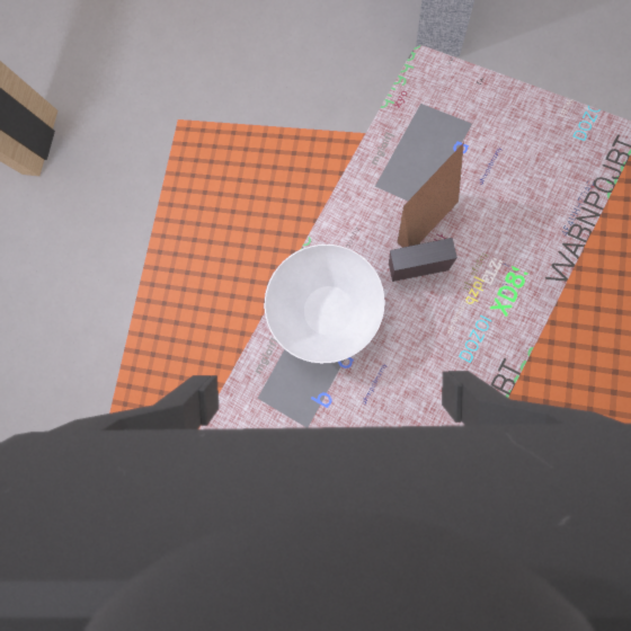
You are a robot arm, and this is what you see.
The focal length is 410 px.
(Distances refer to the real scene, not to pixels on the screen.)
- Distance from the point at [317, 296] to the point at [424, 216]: 6 inches
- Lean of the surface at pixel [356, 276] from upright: 36 deg
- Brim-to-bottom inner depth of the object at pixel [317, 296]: 2 inches
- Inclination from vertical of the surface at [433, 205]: 11 deg
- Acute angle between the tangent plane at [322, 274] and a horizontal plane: 51 deg
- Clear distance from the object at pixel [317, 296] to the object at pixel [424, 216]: 2 inches
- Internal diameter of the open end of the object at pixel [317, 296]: 5 inches
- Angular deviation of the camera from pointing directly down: 12 deg
